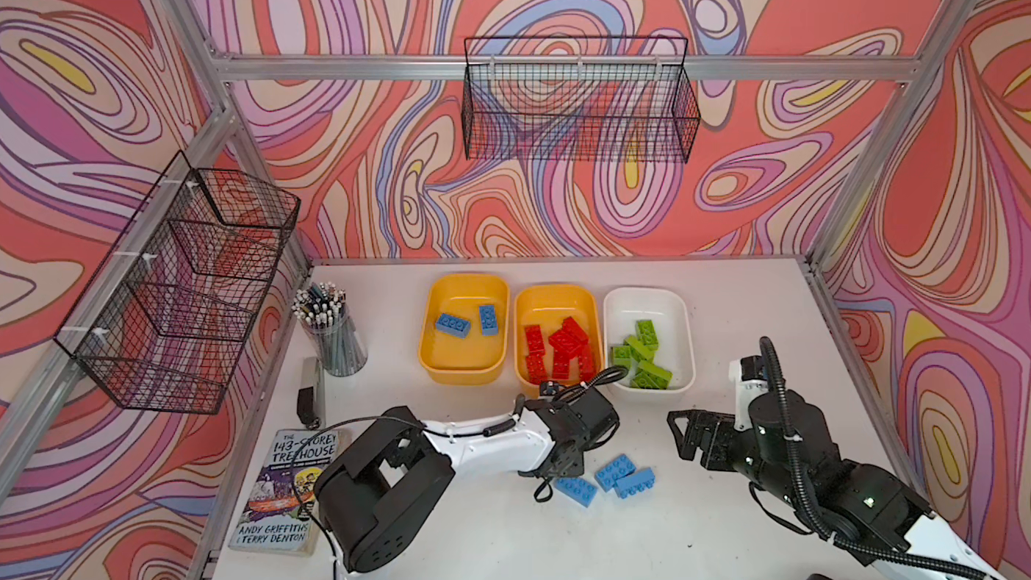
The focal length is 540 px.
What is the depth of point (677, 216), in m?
1.20
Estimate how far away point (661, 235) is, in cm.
124.3
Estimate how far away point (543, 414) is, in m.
0.67
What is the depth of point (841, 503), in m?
0.51
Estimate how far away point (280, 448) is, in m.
0.92
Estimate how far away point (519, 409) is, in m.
0.63
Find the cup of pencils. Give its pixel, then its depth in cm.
(321, 309), 91.5 cm
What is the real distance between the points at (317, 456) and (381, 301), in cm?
45.3
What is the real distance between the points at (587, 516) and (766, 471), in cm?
36.1
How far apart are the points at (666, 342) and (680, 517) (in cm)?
35.2
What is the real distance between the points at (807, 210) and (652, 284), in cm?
38.2
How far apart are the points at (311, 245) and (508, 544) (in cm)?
81.2
